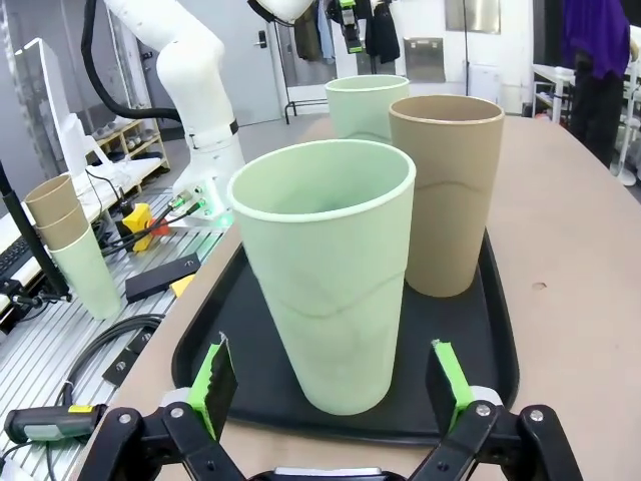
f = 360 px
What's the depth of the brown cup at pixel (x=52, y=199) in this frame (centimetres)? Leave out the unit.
41.6
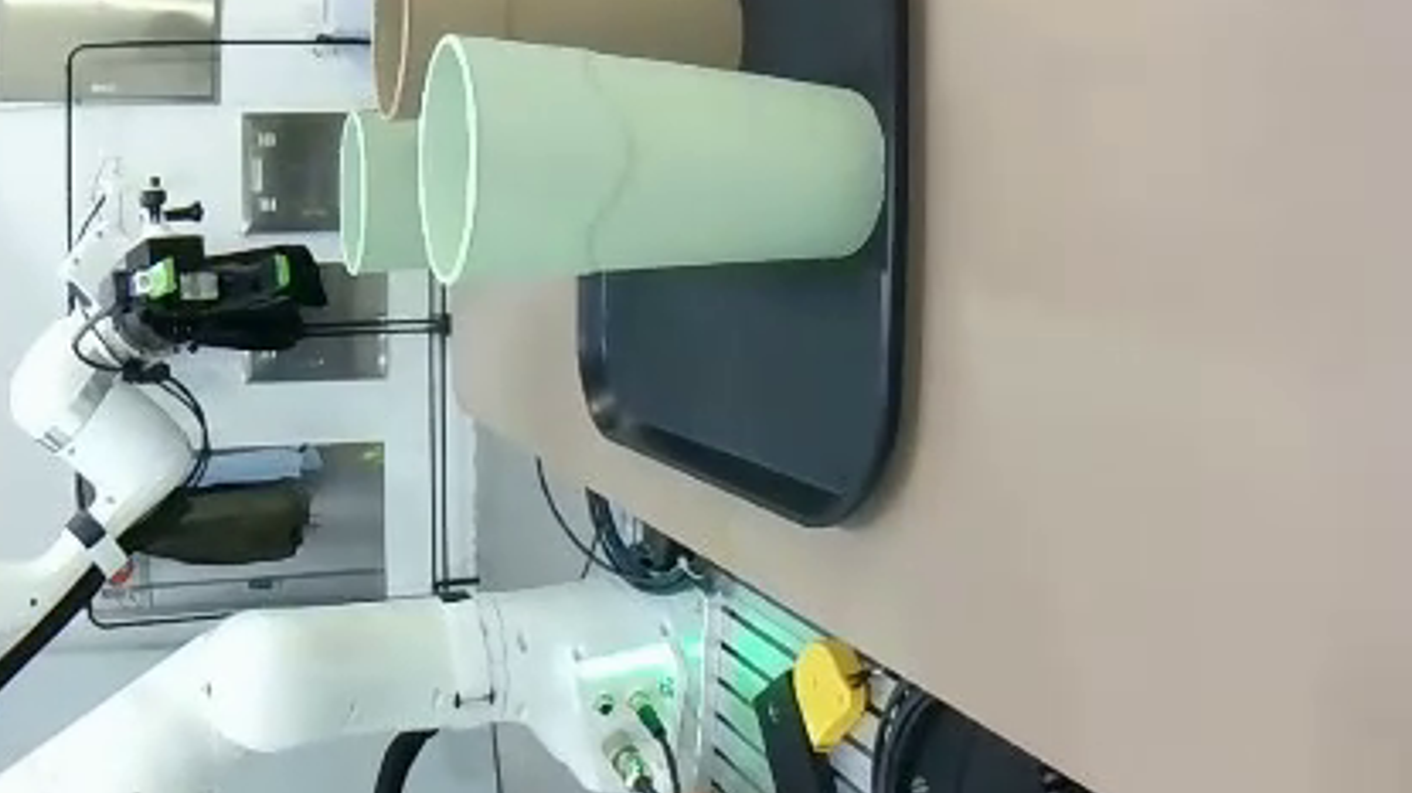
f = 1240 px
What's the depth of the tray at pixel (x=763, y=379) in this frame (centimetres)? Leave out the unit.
53.8
